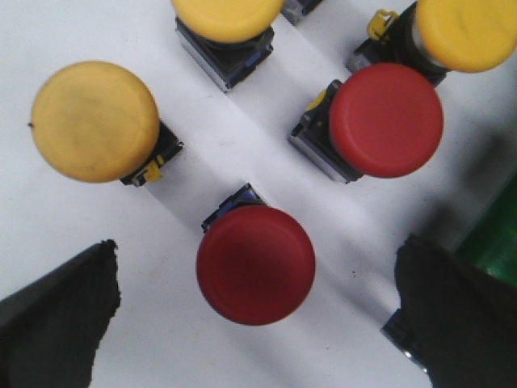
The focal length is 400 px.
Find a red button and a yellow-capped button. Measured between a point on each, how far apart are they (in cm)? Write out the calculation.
Red button: pixel (255, 255), depth ≈ 12.5 cm
Yellow-capped button: pixel (221, 20), depth ≈ 12.5 cm
Offset in the image plane ≈ 7.5 cm
Depth offset = 12.5 − 12.5 = 0.0 cm
Straight-line distance = √(offset in the image plane² + depth offset²) = √(7.5² + 0.0²) = 7.5 cm
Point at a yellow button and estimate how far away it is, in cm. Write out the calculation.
Pixel: (95, 121)
Edges: (95, 61), (95, 182)
Apparent size = 182 − 61 = 121 px
Physical size ≈ 3.7 cm
Depth = focal length × physical size ÷ apparent size = 400 × 3.7 ÷ 121 = 12.2 cm
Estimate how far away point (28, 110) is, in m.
0.19
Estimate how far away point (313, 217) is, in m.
0.20
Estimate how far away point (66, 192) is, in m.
0.19
